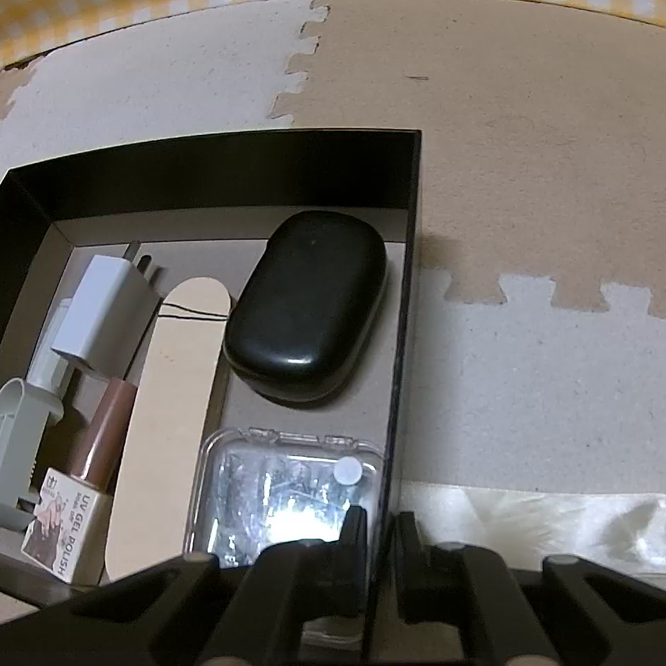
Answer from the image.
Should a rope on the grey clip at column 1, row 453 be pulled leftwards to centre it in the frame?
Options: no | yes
no
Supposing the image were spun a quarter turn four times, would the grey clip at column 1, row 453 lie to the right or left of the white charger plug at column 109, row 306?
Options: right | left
left
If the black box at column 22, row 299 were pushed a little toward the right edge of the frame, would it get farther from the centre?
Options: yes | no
no
